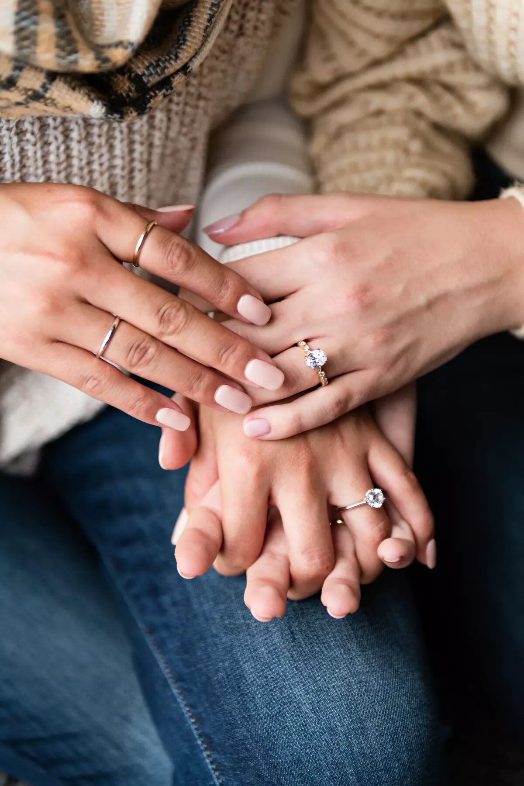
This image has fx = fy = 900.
Report the longest visible dimension of the thin gold ring @ (142, 242).
1.8 cm
Estimate the distance between the camera and the silver band ring @ (367, 500).
A: 72.8 cm B: 37.1 cm C: 52.0 cm
B
Q: distance between the silver band ring @ (367, 500) and the thin gold ring @ (142, 242)?
A: 13.8 cm B: 22.2 cm C: 8.6 cm D: 35.6 cm
A
